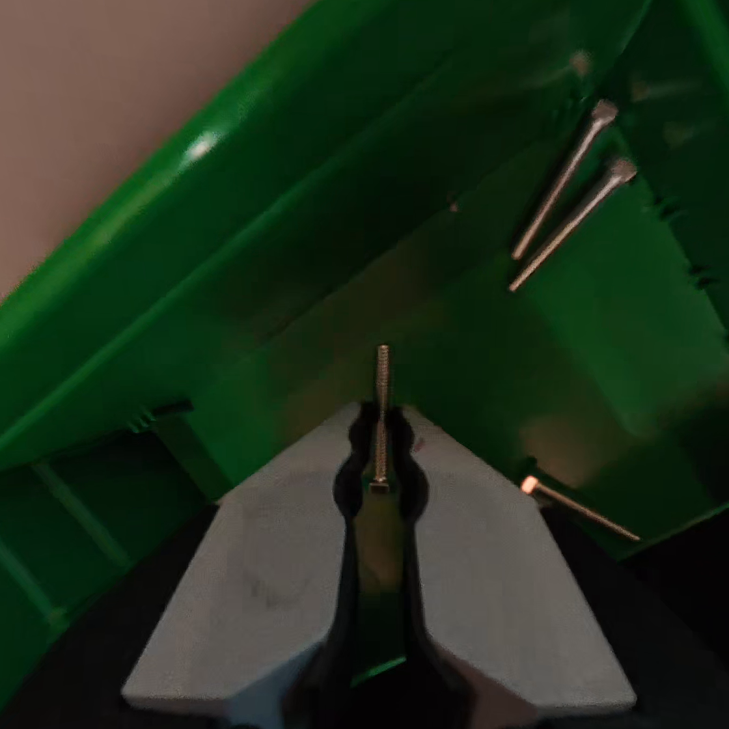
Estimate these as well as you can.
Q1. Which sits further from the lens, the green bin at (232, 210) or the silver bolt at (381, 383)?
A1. silver bolt

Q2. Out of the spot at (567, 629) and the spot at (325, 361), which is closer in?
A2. spot at (567, 629)

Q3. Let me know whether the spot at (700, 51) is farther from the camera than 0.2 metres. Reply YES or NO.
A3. NO

